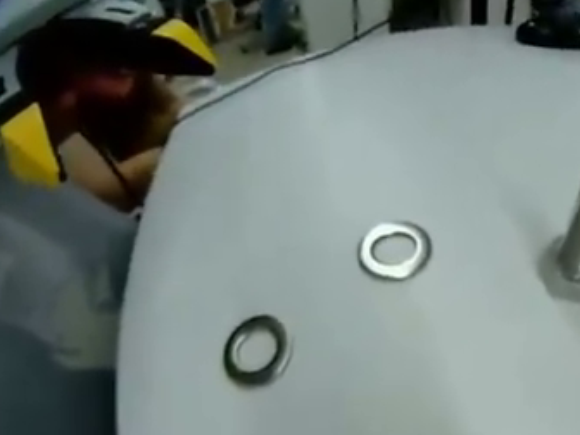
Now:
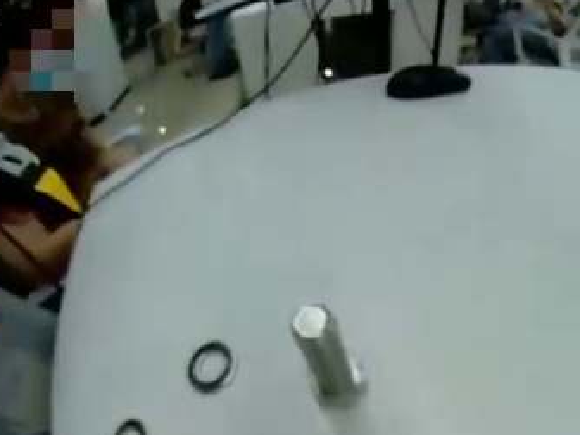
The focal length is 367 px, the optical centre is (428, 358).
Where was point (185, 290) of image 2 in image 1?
[336, 179]
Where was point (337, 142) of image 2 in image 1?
[483, 71]
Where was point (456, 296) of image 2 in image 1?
out of view
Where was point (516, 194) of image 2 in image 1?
out of view
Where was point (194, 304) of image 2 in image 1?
[352, 191]
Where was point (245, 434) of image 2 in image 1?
[453, 331]
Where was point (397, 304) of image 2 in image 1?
out of view
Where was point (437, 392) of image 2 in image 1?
out of view
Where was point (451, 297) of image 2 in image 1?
out of view
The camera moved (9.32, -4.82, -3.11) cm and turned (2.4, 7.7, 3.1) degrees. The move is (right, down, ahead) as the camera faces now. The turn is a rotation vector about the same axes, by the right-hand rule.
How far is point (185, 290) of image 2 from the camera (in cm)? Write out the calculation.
In image 1: (336, 179)
Lens distortion: too large to triangulate
Estimated depth ≈ 23.0 cm
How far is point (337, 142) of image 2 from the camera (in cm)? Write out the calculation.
In image 1: (483, 71)
Lens distortion: too large to triangulate
Estimated depth ≈ 31.9 cm
